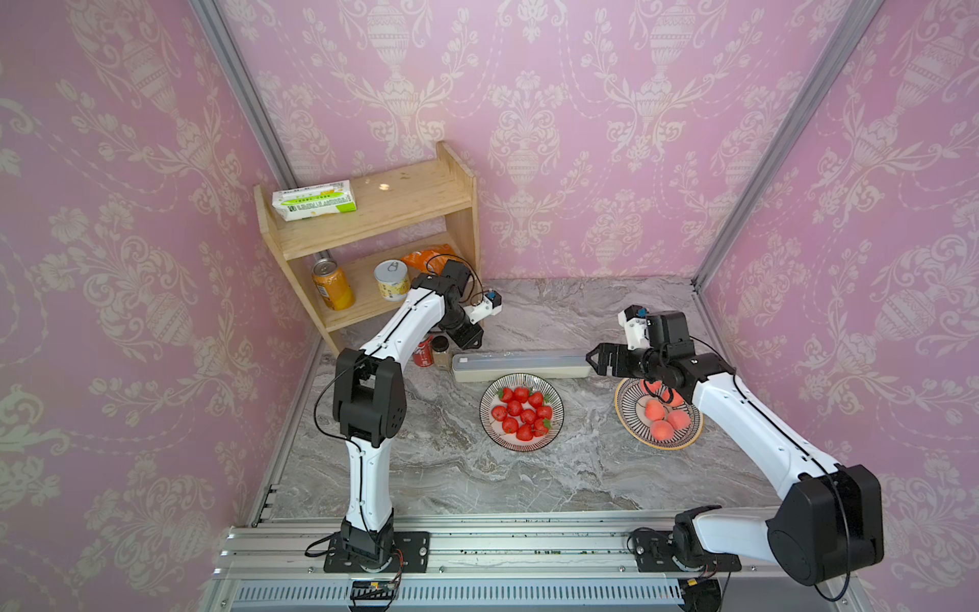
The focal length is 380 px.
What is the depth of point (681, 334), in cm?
64.6
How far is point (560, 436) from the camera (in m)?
0.91
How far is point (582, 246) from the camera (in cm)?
115.9
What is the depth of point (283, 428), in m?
0.98
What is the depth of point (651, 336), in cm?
68.1
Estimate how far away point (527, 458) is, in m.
0.87
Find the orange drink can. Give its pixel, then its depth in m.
(332, 282), 0.801 m
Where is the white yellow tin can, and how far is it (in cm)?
(391, 276), 86.4 cm
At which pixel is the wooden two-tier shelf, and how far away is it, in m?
(356, 251), 1.170 m
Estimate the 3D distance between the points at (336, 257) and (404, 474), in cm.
70.5
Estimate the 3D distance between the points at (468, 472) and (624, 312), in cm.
49.3
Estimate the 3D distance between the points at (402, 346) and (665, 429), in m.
0.64
